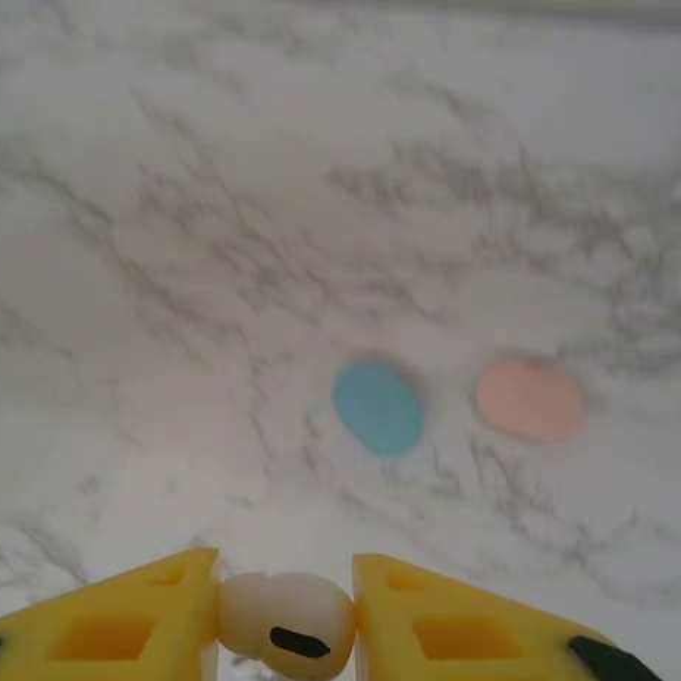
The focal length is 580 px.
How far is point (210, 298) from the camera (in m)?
0.408
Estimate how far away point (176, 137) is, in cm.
46.2
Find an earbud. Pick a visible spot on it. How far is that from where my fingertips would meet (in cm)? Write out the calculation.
Where the fingertips would meet: at (291, 570), depth ≈ 9.4 cm
Earbud: at (288, 620), depth ≈ 8.3 cm
Forward = object depth - fingertip depth = 8.3 - 9.4 = -1.1 cm
Right of the fingertips ≈ -0.1 cm
Down from the fingertips ≈ 0.3 cm
Straight-line distance = √(forward² + right² + down²) = √((-1.1)² + (-0.1)² + 0.3²) = 1.1 cm
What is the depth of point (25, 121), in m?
0.497
